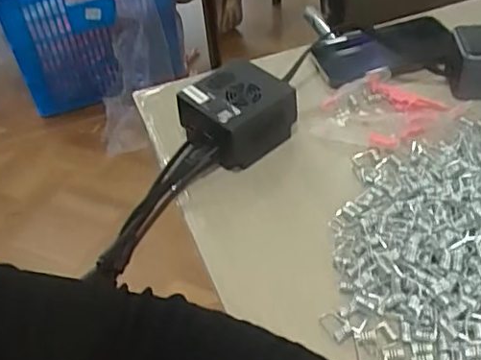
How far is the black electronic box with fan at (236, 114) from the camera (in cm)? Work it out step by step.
Edge pixels: (189, 141), (291, 86)
Real size ≈ 10.1 cm
Size in pixels = √((291 - 189)² + (141 - 86)²) = 116 px
Focal length ≈ 580 px
Distance from the camera = focal length × real size / size in pixels = 580 × 10.1 / 116 = 50.5 cm
